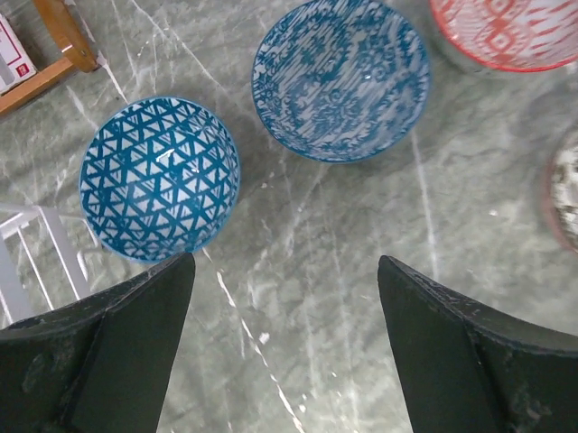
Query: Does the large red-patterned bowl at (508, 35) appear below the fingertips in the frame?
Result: No.
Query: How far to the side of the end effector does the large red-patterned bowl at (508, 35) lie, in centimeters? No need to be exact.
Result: Right: 17 cm.
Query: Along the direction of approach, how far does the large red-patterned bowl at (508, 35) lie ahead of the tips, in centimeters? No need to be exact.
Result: Around 20 cm.
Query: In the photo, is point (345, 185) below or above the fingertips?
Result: Above.
